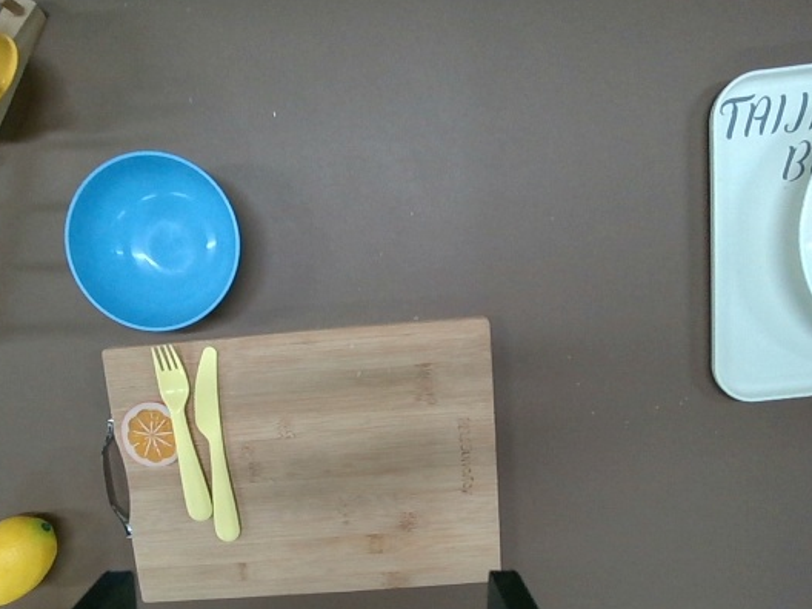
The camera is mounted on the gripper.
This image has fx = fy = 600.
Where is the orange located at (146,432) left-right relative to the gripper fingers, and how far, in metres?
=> About 0.167 m left, I think.
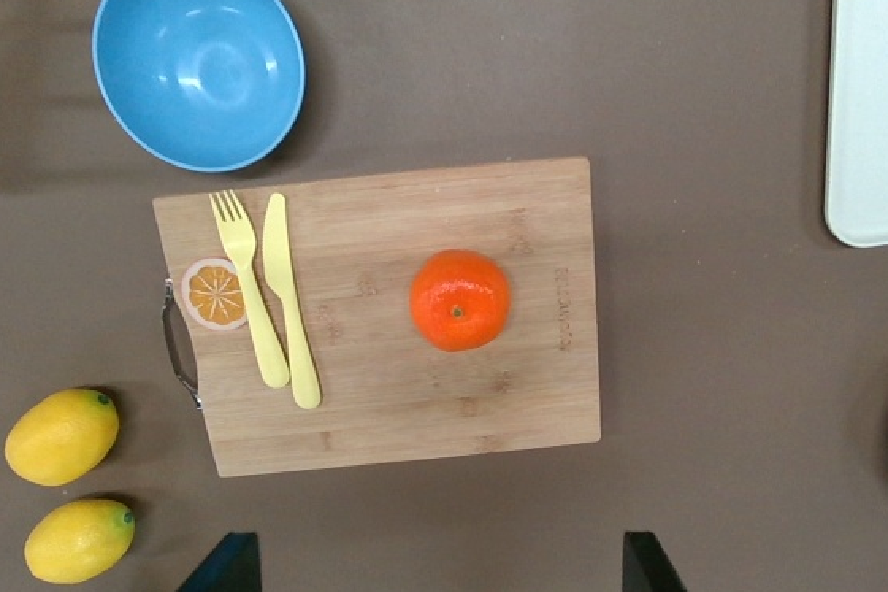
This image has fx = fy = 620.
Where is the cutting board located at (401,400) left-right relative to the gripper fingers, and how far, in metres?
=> About 0.057 m left, I think.
